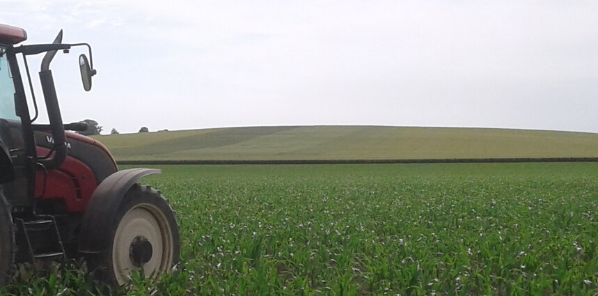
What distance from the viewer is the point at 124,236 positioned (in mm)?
7131

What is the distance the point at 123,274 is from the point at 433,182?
2669 cm

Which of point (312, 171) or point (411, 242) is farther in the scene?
point (312, 171)

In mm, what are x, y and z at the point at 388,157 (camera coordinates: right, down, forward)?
(5985, 715, 60982)

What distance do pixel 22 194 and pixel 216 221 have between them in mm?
7678

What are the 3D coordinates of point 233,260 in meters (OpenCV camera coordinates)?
(-0.68, 1.17, 9.13)

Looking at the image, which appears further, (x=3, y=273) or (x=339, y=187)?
(x=339, y=187)

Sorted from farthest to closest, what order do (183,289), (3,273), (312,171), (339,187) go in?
(312,171)
(339,187)
(183,289)
(3,273)

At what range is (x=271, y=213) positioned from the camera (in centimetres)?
1659

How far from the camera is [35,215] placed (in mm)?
6774

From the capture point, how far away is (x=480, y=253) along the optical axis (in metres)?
9.46

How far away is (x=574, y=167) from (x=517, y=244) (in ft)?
144

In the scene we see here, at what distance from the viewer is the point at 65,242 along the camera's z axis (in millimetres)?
7166

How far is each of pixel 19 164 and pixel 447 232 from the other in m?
6.93

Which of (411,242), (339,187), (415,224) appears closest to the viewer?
(411,242)

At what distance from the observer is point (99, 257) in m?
6.68

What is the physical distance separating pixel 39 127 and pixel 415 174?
120ft

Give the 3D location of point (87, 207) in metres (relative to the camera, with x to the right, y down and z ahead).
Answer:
(-1.66, 0.47, 6.78)

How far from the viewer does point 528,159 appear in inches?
2310

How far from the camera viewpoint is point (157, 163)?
197 feet

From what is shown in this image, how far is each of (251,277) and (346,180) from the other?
90.2 feet

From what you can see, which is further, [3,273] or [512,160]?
[512,160]

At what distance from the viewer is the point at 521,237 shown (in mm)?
11228
